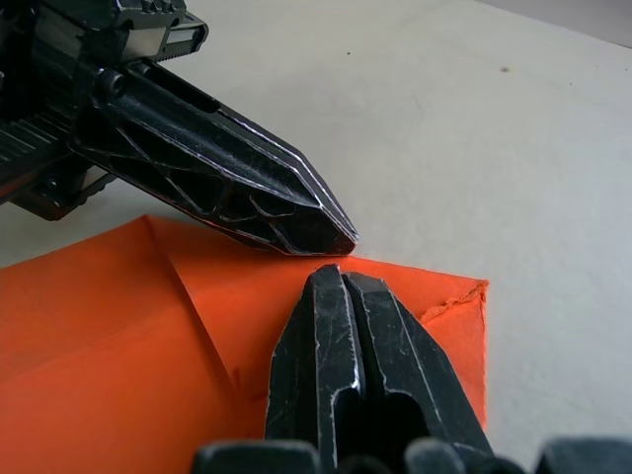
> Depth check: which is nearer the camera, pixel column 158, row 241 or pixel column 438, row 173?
pixel column 158, row 241
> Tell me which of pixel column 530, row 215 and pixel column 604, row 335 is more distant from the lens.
pixel column 530, row 215
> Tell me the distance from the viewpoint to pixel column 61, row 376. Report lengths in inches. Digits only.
3.6
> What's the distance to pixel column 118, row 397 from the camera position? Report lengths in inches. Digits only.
3.5
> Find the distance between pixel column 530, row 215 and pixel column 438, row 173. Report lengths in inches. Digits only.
1.3
